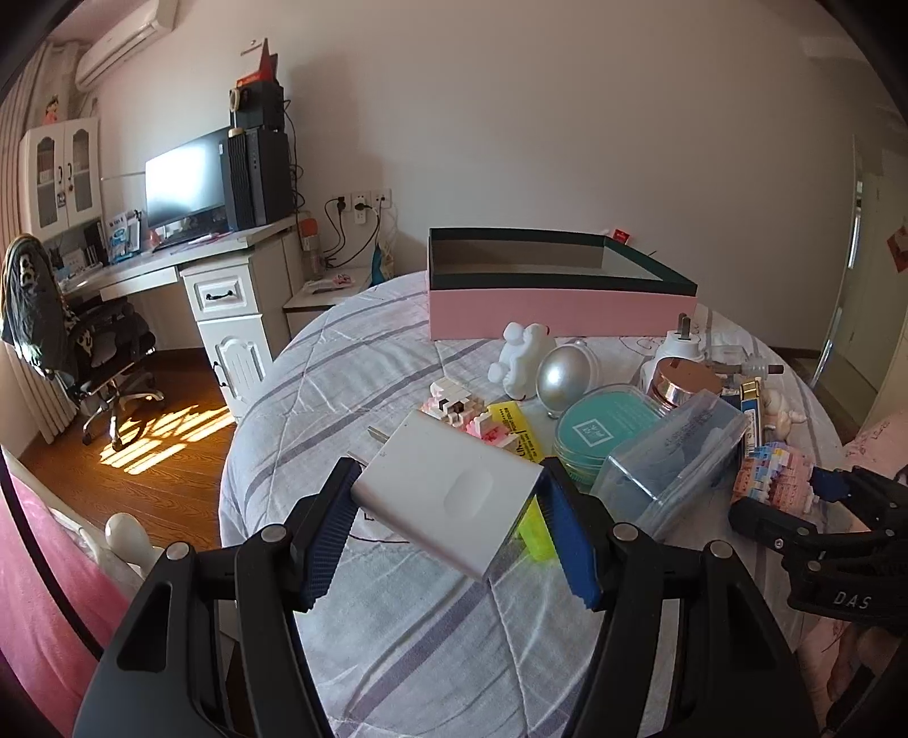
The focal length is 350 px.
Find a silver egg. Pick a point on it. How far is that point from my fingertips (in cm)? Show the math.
Where the fingertips would meet: pixel (445, 464), depth ≈ 13.1 cm
Silver egg: pixel (566, 372), depth ≈ 20.2 cm
Forward = object depth − fingertip depth = 20.2 − 13.1 = 7.1 cm
Right of the fingertips ≈ 7.2 cm
Down from the fingertips ≈ -3.5 cm
Distance = √(forward² + right² + down²) = √(7.1² + 7.2² + (-3.5)²) = 10.7 cm
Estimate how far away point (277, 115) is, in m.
0.97
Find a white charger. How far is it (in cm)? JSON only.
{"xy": [452, 493], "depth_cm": 9.9}
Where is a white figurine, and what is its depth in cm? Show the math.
Pixel: (528, 344)
Edges: (506, 392), (536, 323)
Size in pixels = √((536 − 506)² + (392 − 323)²) = 75 px
Actual size ≈ 4.9 cm
Depth = focal length × actual size ÷ size in pixels = 350 × 4.9 ÷ 75 = 22.9 cm
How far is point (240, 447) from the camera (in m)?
0.20
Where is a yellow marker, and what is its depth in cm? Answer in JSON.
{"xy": [534, 531], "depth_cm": 13.4}
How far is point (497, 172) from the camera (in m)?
1.27
